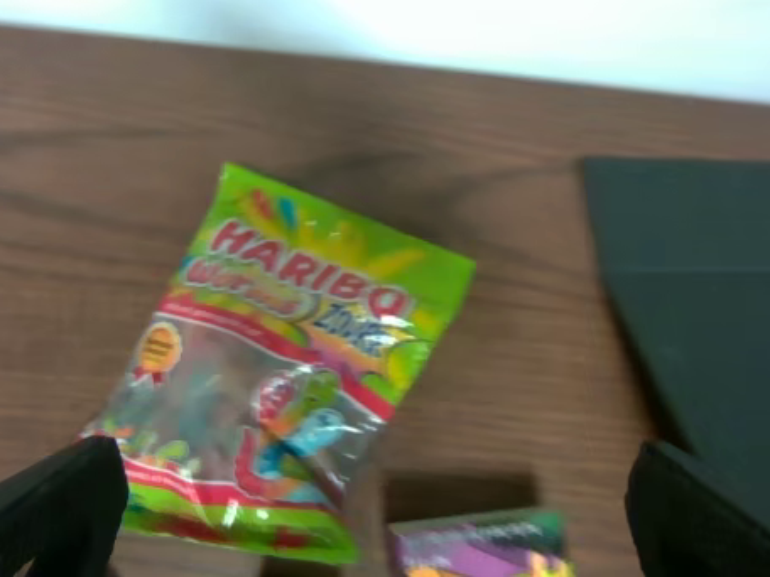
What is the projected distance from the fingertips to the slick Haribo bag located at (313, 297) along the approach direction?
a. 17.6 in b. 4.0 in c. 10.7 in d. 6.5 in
d
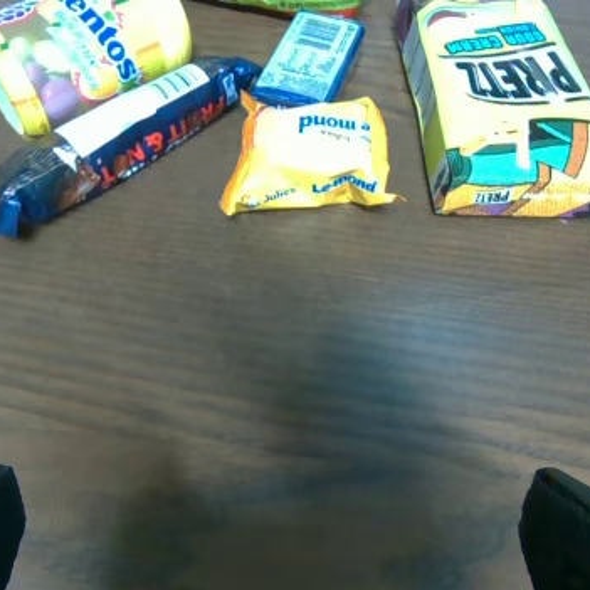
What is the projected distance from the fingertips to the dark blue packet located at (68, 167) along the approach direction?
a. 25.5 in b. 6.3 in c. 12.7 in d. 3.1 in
b
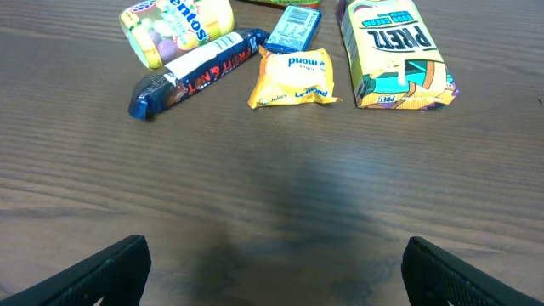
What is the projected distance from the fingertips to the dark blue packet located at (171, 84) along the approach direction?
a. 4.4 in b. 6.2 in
b
